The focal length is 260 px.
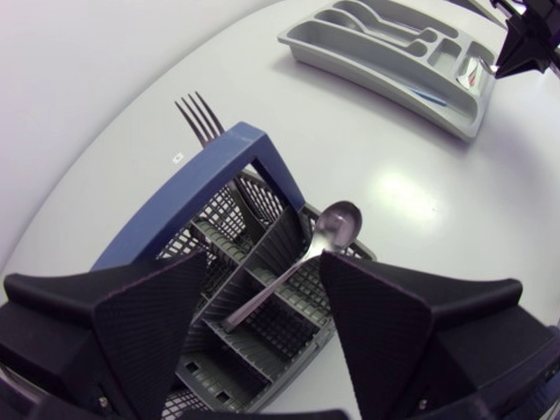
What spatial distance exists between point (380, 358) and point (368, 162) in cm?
29.0

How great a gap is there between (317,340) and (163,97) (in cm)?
52.6

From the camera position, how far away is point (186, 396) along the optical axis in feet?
0.72

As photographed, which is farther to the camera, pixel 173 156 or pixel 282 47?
pixel 282 47

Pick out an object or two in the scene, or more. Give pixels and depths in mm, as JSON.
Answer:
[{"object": "leaning spoon", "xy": [335, 224], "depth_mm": 165}]

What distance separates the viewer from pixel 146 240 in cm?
8.8

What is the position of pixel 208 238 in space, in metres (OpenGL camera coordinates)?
(-0.061, -0.025, -0.219)

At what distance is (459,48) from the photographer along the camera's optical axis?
13.18 inches

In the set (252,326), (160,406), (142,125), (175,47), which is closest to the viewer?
(160,406)

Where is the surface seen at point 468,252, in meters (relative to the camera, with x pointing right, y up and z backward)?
(0.222, -0.054, -0.252)

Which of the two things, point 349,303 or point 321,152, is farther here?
point 321,152

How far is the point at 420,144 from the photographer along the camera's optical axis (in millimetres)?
319

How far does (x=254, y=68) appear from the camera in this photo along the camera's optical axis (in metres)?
0.45

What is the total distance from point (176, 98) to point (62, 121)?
0.28 metres

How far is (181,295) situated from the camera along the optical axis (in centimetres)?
8.6

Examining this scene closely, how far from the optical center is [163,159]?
402 mm

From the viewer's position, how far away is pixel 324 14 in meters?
0.42

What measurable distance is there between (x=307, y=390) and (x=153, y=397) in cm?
22.5
